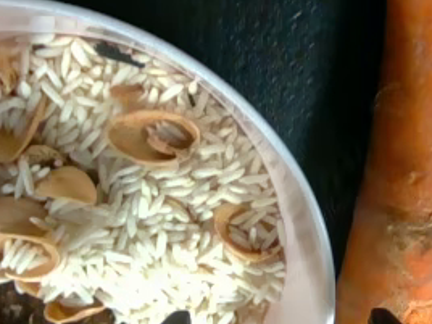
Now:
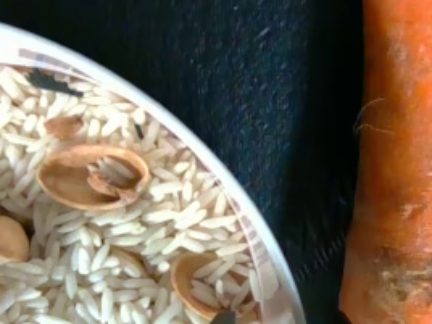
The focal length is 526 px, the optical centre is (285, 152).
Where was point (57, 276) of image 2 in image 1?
[120, 219]
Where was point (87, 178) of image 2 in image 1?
[148, 138]
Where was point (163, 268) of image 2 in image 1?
[207, 215]
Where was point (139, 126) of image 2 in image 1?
[192, 95]
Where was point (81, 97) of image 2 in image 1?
[142, 68]
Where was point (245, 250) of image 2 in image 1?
[274, 203]
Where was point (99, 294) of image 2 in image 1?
[154, 234]
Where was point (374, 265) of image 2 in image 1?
[380, 220]
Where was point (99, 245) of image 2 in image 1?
[156, 195]
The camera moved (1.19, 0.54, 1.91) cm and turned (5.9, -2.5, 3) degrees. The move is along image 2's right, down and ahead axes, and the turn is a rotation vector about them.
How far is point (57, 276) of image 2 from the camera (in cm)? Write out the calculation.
Same point in image 1: (120, 219)
Lens distortion: small
With the camera's turn undone = (120, 219) rotated by (-5.9, 2.5, -3) degrees = (147, 282)
Shift in x = 147 - 57 = 90 px
Pixels from centre = 147 - 285 = -138 px
Depth = (focal length × move right - pixels from centre × move ahead) / shift = (526 × 1.19 - (-138) × 1.91) / 90 = (625.94 - (-263.58)) / 90 = 889.52 / 90 = 9.9 cm
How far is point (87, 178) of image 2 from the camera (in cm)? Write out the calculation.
Same point in image 1: (148, 138)
Lens distortion: small
With the camera's turn undone = (148, 138) rotated by (-5.9, 2.5, -3) degrees = (173, 199)
Shift in x = 173 - 87 = 86 px
Pixels from centre = 173 - 285 = -112 px
Depth = (focal length × move right - pixels from centre × move ahead) / shift = (526 × 1.19 - (-112) × 1.91) / 86 = (625.94 - (-213.92)) / 86 = 839.86 / 86 = 9.8 cm
